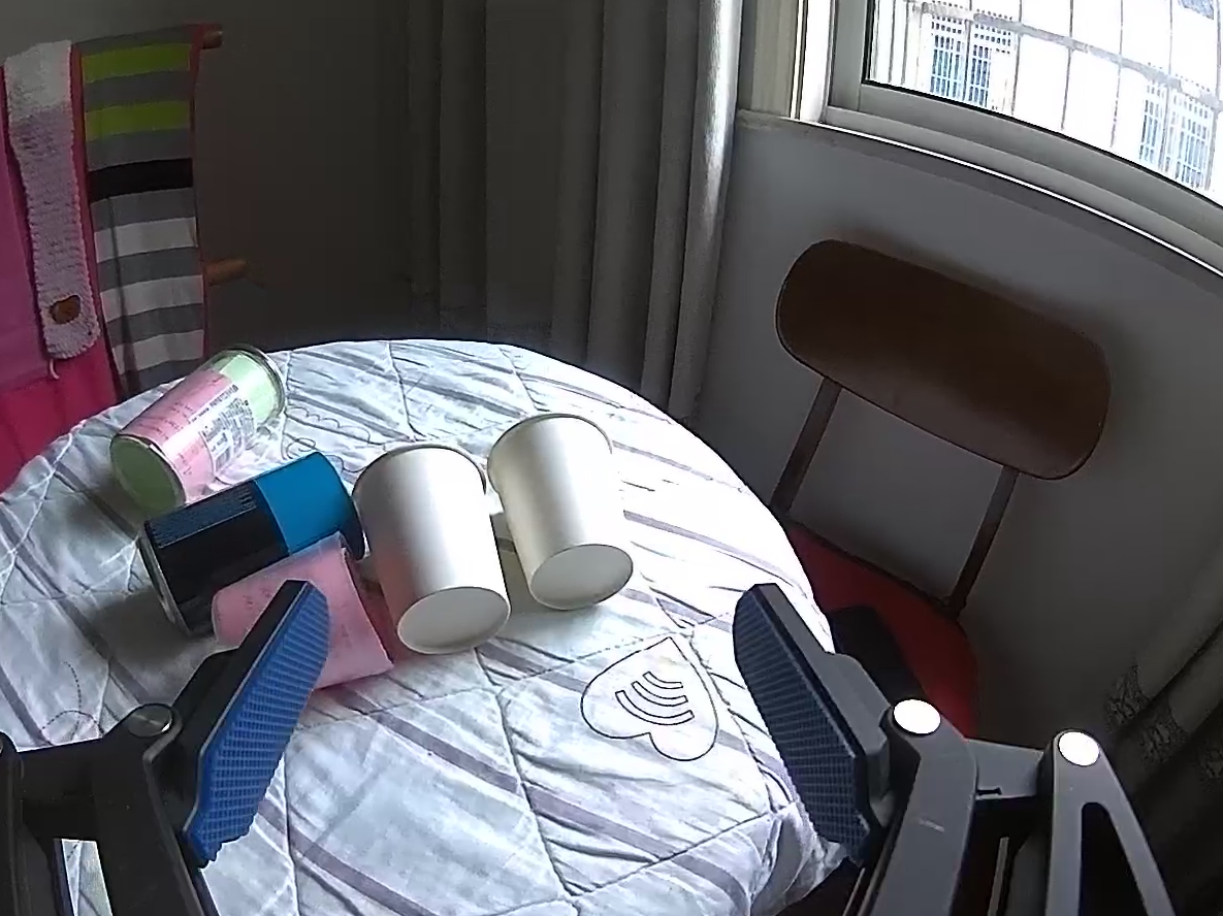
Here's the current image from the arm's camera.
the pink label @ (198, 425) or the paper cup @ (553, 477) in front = The paper cup.
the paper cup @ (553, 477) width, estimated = 2.2in.
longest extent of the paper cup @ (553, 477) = 3.9in.
